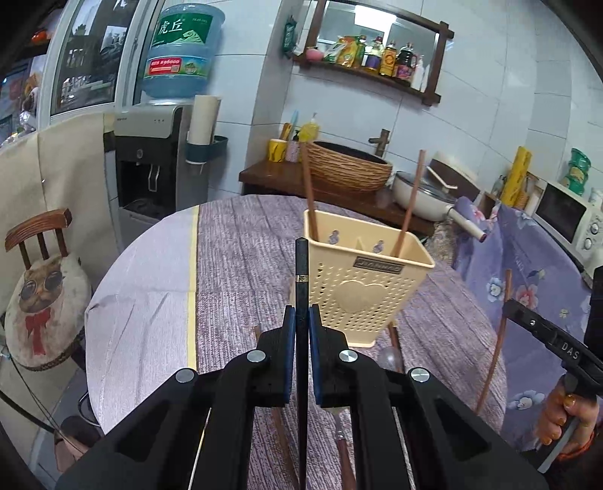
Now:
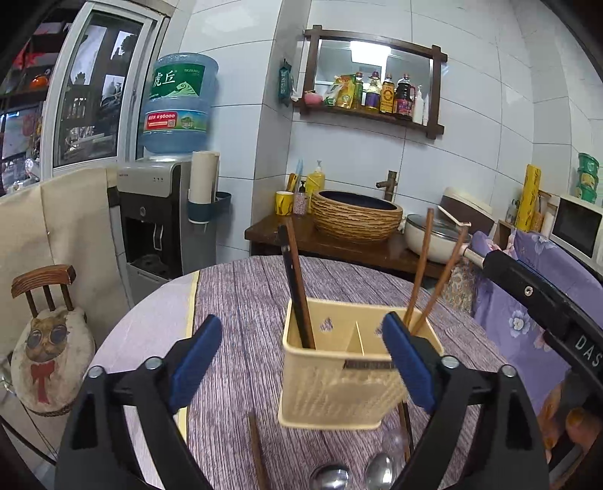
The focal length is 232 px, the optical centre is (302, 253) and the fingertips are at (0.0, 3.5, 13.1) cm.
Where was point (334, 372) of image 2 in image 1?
[345, 270]
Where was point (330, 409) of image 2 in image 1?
[335, 315]
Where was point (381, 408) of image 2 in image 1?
[378, 321]
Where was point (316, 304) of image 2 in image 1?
[325, 216]
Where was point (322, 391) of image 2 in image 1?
[333, 290]
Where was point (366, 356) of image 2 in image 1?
[374, 255]
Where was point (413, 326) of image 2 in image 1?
[404, 250]
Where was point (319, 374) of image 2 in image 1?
[333, 270]
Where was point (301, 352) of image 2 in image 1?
[320, 244]
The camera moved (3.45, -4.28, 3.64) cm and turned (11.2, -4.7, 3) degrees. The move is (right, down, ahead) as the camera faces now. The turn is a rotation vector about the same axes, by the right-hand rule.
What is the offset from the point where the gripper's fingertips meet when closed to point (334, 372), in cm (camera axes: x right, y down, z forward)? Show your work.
Same point in image 1: (345, 270)
Lens distortion: too large to triangulate
Depth ≈ 16.8 cm
Right of the camera ≈ 2.6 cm
Down from the camera ≈ 9.6 cm
Offset = (right, down, depth) − fingertips = (2.6, 9.6, 16.8) − (0.0, 3.5, 13.1) = (2.6, 6.1, 3.7) cm
Would the fingertips close on that exact spot? no
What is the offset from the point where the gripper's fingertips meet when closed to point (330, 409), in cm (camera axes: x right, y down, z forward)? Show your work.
Same point in image 1: (335, 315)
Lens distortion: too large to triangulate
Depth ≈ 20.0 cm
Right of the camera ≈ 2.9 cm
Down from the camera ≈ 16.2 cm
Offset = (right, down, depth) − fingertips = (2.9, 16.2, 20.0) − (0.0, 3.5, 13.1) = (2.9, 12.7, 6.9) cm
Would the fingertips close on that exact spot? no
